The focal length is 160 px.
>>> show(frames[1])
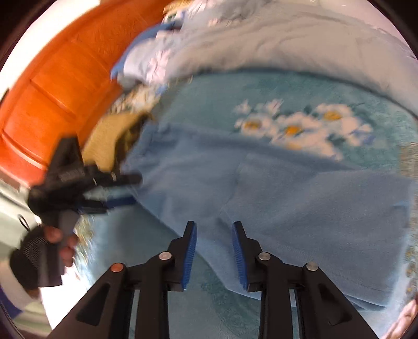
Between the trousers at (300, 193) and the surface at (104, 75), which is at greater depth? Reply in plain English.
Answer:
Looks like the surface at (104, 75).
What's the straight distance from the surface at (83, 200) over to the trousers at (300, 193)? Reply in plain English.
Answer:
~30.3 centimeters
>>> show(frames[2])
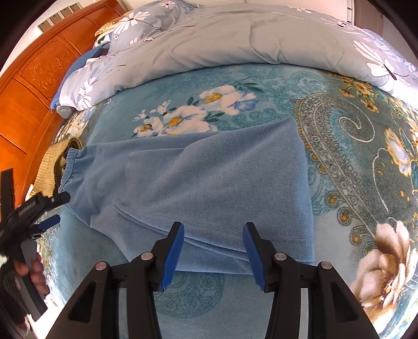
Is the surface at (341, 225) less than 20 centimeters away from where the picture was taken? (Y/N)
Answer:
Y
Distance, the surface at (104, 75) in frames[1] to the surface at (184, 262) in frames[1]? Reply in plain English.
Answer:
Estimated: 93.0 centimeters.
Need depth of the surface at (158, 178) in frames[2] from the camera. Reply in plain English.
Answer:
18.7 centimeters.
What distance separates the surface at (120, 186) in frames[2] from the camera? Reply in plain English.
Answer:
Close to 20.9 centimeters.
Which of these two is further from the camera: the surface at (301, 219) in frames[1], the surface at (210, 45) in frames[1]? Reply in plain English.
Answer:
Looks like the surface at (210, 45) in frames[1].
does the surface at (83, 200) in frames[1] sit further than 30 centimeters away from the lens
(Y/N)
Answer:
N
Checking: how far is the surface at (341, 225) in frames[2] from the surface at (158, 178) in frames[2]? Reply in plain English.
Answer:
About 21.7 centimeters, straight-line.
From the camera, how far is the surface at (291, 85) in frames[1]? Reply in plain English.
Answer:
The camera is 22.8 centimeters from the surface at (291, 85) in frames[1].
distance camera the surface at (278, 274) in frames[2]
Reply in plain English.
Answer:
Close to 6.6 centimeters.
